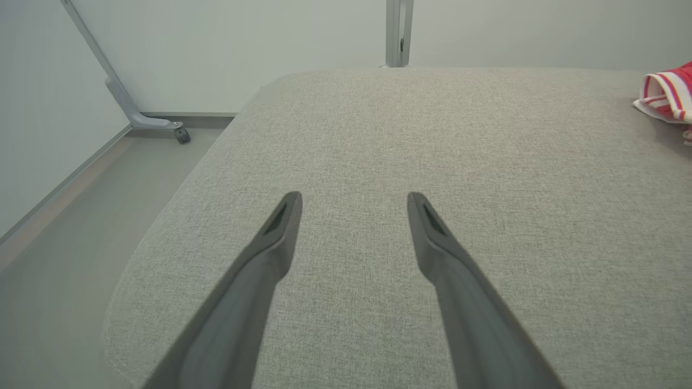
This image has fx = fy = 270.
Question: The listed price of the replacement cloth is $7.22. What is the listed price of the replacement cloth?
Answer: $7.22

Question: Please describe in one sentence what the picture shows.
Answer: Two dark gripper fingers extend over a grey, fabric-like surface with a red and white cloth item at the right edge and pale panels in the background.

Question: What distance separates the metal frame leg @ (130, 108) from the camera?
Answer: Roughly 91.5 centimetres

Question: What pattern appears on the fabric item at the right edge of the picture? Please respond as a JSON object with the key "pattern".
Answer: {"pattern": "stripes"}

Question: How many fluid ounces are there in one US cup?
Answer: 8 fluid ounces

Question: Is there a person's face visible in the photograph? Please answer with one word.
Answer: No

